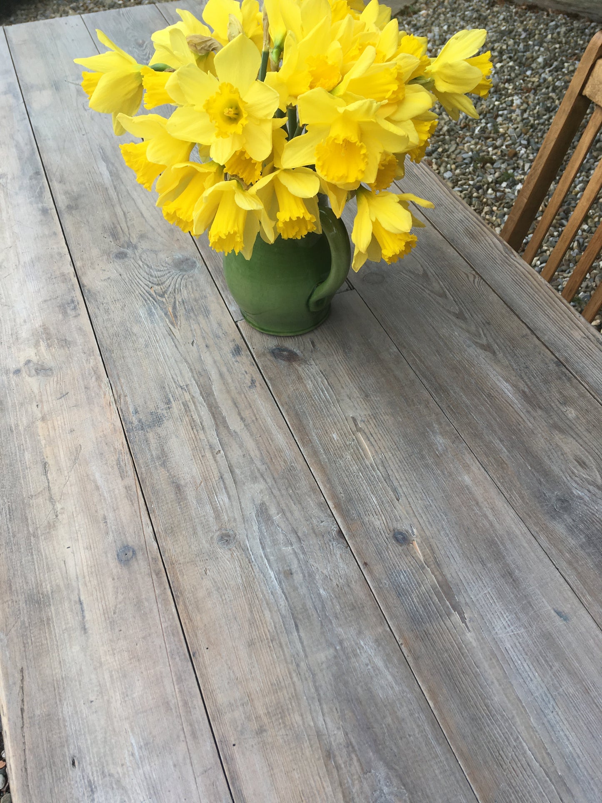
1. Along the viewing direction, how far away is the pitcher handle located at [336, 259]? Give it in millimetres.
835 mm.
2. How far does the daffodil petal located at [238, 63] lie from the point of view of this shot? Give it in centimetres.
68.6 cm.
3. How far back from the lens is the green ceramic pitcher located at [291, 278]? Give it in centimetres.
87.3 cm.
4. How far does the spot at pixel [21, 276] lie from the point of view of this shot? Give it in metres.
1.029 m.
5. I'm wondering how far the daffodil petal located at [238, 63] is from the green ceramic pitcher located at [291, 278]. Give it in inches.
9.5 in.
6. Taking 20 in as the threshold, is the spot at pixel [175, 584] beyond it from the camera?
Yes.
